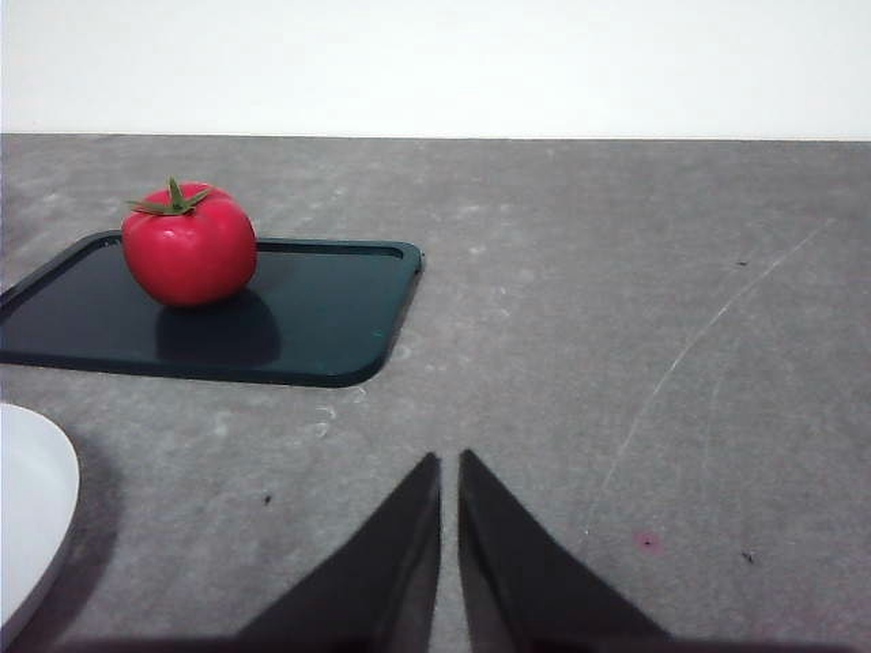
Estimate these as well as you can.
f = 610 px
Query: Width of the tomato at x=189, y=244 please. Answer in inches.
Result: 3.0 inches
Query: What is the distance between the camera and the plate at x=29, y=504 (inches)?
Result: 10.3 inches
